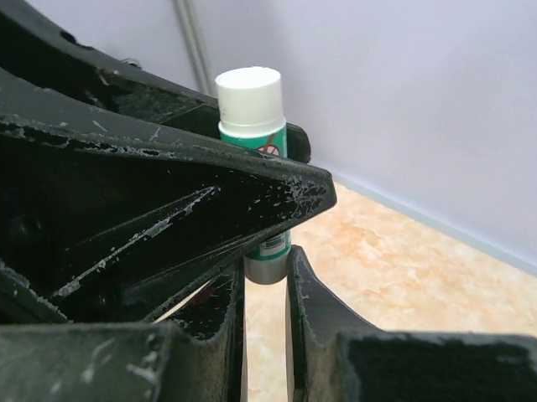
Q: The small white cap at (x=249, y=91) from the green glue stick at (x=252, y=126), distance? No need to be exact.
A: roughly 1 cm
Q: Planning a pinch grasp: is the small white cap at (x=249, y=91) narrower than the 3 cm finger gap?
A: yep
